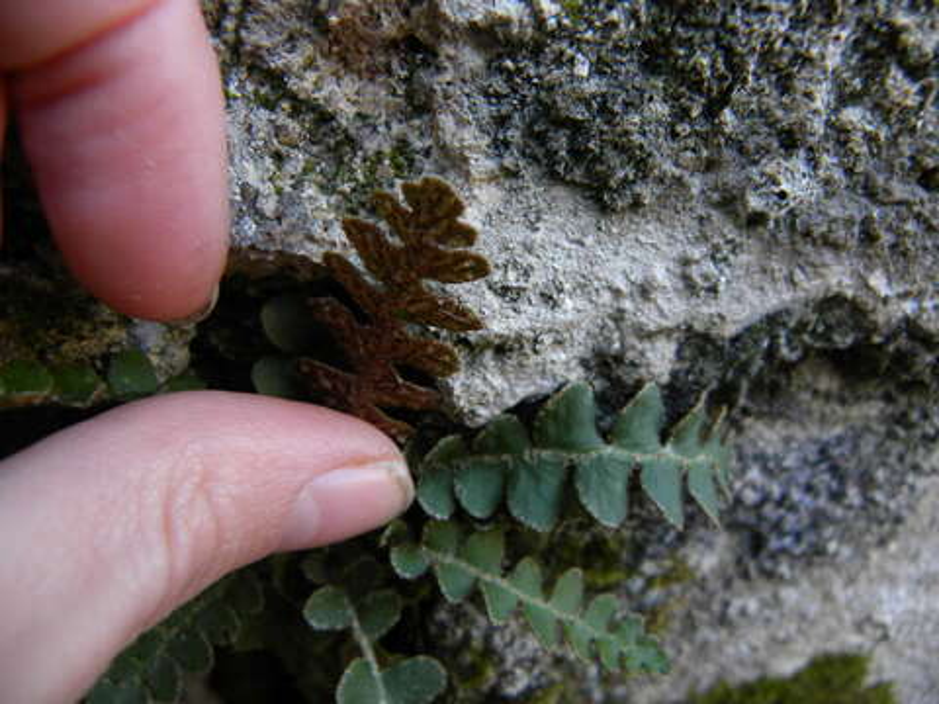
- What's the camera depth reading for the brown dried fern frond @ (396, 306)?
- Around 116mm
- Estimate the distance from the camera to the fern leaflet @ (589, 462).
- Around 130mm
- I want to know how far the brown dried fern frond @ (396, 306) is from the spot at (548, 352).
- Around 19mm
- Estimate depth: the spot at (398, 45).
- Around 117mm
